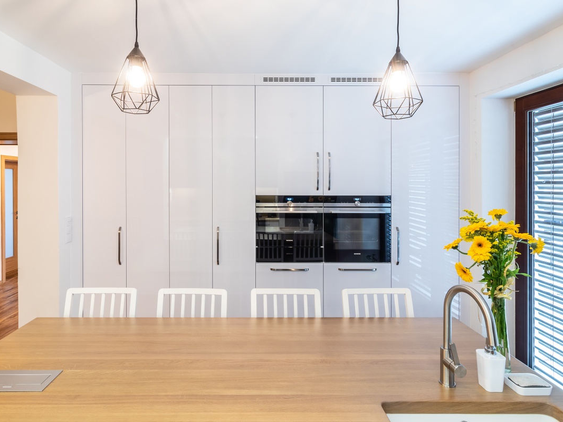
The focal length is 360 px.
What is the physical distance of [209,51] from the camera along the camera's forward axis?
8.25 feet

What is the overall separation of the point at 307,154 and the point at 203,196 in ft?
3.00

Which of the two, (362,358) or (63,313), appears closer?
(362,358)

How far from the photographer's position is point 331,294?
303 centimetres

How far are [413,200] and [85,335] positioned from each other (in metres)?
2.51

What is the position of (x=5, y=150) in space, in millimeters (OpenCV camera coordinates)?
(-4356, -962, 5689)

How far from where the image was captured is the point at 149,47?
2441mm

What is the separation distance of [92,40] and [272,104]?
4.37 ft

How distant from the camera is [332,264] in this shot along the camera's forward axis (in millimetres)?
3037

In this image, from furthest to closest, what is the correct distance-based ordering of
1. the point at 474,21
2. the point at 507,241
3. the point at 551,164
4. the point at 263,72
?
the point at 263,72 → the point at 551,164 → the point at 474,21 → the point at 507,241

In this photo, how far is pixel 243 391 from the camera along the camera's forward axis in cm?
117

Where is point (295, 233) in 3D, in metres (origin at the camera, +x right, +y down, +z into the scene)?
(0.12, 0.19, 3.04)

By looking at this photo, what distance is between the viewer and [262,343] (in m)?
1.54

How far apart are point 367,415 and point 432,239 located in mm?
2232

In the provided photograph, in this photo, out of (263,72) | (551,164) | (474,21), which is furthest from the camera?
(263,72)

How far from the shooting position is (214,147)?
2.98 meters

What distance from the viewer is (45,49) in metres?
2.48

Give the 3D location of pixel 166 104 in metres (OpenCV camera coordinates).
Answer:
(-0.94, -0.87, 2.96)

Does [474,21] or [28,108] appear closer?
[474,21]

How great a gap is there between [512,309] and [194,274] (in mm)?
2493

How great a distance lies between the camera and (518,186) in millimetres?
2779

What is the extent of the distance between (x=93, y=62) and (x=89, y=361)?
226 centimetres
